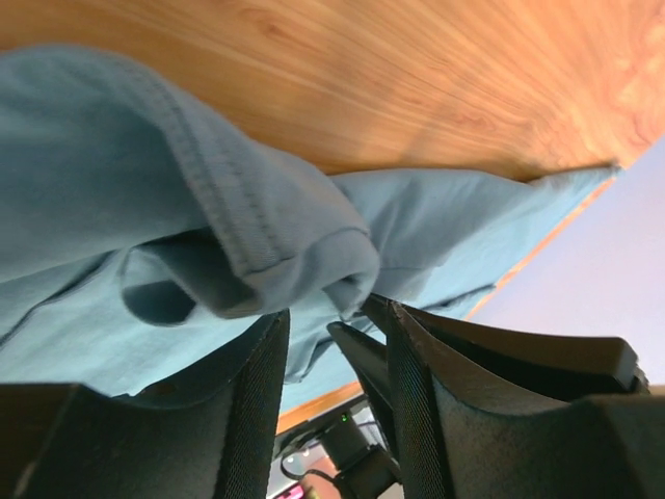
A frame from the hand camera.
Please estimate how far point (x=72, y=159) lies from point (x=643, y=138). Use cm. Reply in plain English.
The direct distance between point (x=72, y=159) and point (x=643, y=138) works out to 60.3cm.
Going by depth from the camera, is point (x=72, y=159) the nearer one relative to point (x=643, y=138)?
Yes.
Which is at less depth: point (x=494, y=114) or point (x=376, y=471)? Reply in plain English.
Weighing point (x=494, y=114) against point (x=376, y=471) for camera distance, the nearer is point (x=494, y=114).
